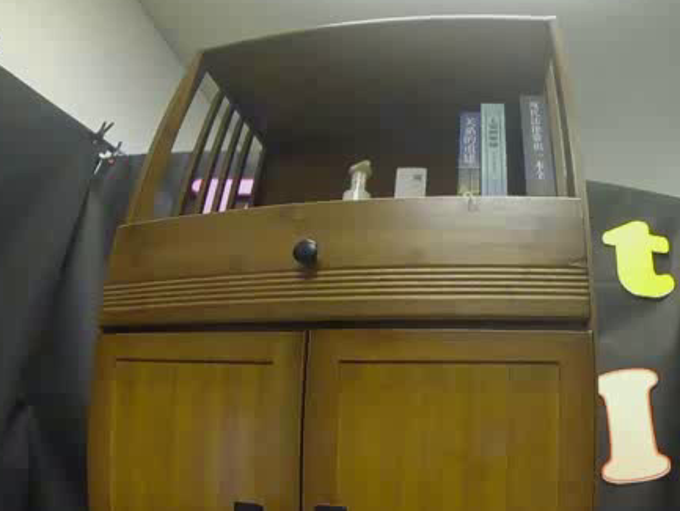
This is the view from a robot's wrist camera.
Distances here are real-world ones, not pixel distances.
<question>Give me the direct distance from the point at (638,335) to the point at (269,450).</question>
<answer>About 108.8 centimeters.</answer>
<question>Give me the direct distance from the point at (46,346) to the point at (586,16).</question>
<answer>About 224.3 centimeters.</answer>
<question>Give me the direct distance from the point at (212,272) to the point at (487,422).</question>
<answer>About 34.1 centimeters.</answer>
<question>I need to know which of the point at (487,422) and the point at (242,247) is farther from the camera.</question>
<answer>The point at (242,247).</answer>
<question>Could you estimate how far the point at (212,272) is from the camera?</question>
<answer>About 55.4 centimeters.</answer>
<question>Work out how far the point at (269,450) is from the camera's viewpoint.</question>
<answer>About 45.1 centimeters.</answer>
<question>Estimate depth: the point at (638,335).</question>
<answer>About 113.4 centimeters.</answer>
